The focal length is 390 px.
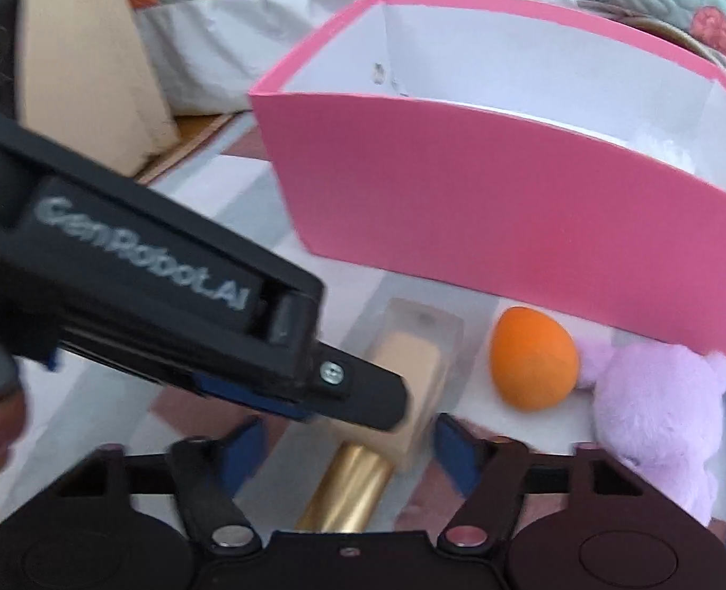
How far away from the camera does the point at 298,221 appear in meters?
0.22

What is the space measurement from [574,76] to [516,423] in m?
0.28

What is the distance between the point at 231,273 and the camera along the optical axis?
0.220ft

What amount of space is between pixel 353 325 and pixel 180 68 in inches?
14.36

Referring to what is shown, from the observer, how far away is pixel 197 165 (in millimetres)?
353

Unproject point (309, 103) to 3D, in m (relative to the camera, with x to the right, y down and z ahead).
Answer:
(-0.022, -0.080, 0.151)

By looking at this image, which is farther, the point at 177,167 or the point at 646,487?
the point at 177,167

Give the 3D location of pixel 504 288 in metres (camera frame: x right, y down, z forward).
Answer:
(0.078, -0.004, 0.209)

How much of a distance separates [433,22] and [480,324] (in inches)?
9.76

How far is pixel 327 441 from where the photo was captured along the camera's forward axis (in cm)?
18.3

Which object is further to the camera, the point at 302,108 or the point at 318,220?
the point at 318,220

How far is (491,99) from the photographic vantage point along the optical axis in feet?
1.03

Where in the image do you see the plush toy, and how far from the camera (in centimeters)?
[660,411], 14.0 centimeters

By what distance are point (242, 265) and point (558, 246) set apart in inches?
5.95

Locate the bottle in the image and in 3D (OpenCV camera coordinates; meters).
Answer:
[417, 358], at (0.022, 0.025, 0.159)

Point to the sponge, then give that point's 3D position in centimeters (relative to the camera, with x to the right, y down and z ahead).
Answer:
(534,358), at (7.8, 2.7, 16.7)

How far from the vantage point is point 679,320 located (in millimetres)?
168

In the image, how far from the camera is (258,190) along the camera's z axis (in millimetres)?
312

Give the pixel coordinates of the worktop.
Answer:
(227, 214)

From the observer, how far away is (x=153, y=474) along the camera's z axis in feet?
0.25

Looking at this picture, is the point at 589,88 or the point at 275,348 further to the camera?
the point at 589,88
